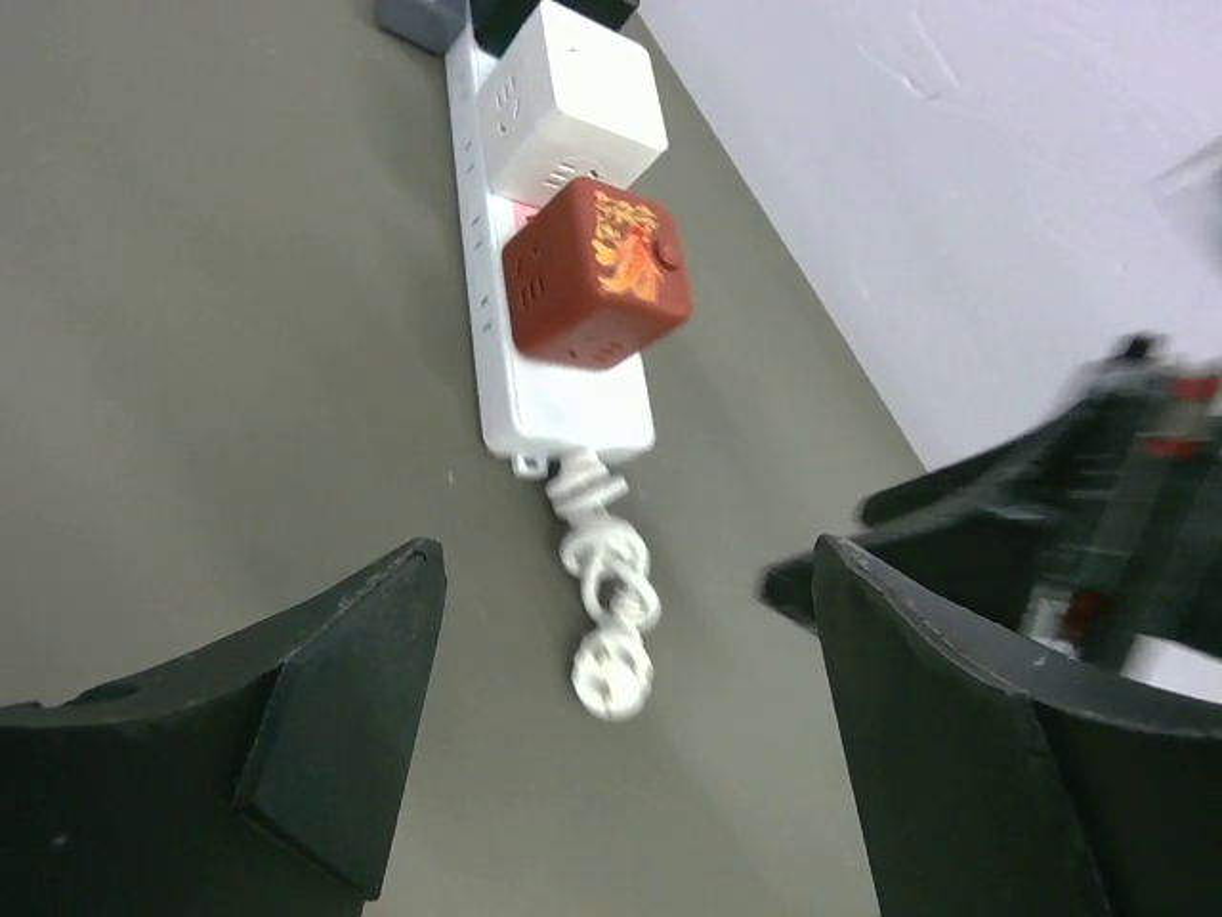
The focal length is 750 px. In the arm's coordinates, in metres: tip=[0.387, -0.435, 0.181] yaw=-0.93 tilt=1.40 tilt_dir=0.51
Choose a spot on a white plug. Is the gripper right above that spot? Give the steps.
White plug: pixel (583, 106)
Going straight down, the gripper lands at: (348, 679)
Error right in the picture ≈ 0.024 m
Error up in the picture ≈ 0.220 m
Picture right, in the arm's axes = (cos(yaw), sin(yaw)) = (cos(-0.93), sin(-0.93)) = (0.598, -0.802)
Picture up, in the arm's axes = (-sin(yaw), cos(yaw)) = (0.802, 0.598)
Move = error right × picture right + error up × picture up = 0.024 × (0.598, -0.802) + 0.220 × (0.802, 0.598) = (0.191, 0.112) m
Goal = tip + move = (0.387, -0.435) + (0.191, 0.112) = (0.578, -0.323) m
Distance to move = √(0.191² + 0.112²) = 0.221 m
Lined up (within 0.02 m)? 0.221 ≥ 0.02, so no
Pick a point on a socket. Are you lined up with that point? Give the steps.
Socket: pixel (564, 404)
Going straight down, the gripper lands at: (348, 679)
Error right in the picture ≈ 0.062 m
Error up in the picture ≈ 0.120 m
Picture right, in the arm's axes = (cos(yaw), sin(yaw)) = (cos(-0.93), sin(-0.93)) = (0.598, -0.802)
Picture up, in the arm's axes = (-sin(yaw), cos(yaw)) = (0.802, 0.598)
Move = error right × picture right + error up × picture up = 0.062 × (0.598, -0.802) + 0.120 × (0.802, 0.598) = (0.133, 0.022) m
Goal = tip + move = (0.387, -0.435) + (0.133, 0.022) = (0.520, -0.413) m
Distance to move = √(0.133² + 0.022²) = 0.135 m
Lined up (within 0.02 m)? 0.135 ≥ 0.02, so no
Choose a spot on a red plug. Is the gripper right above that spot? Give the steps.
Red plug: pixel (594, 274)
Going straight down, the gripper lands at: (348, 679)
Error right in the picture ≈ 0.035 m
Error up in the picture ≈ 0.137 m
Picture right, in the arm's axes = (cos(yaw), sin(yaw)) = (cos(-0.93), sin(-0.93)) = (0.598, -0.802)
Picture up, in the arm's axes = (-sin(yaw), cos(yaw)) = (0.802, 0.598)
Move = error right × picture right + error up × picture up = 0.035 × (0.598, -0.802) + 0.137 × (0.802, 0.598) = (0.131, 0.054) m
Goal = tip + move = (0.387, -0.435) + (0.131, 0.054) = (0.518, -0.381) m
Distance to move = √(0.131² + 0.054²) = 0.142 m
Lined up (within 0.02 m)? 0.142 ≥ 0.02, so no
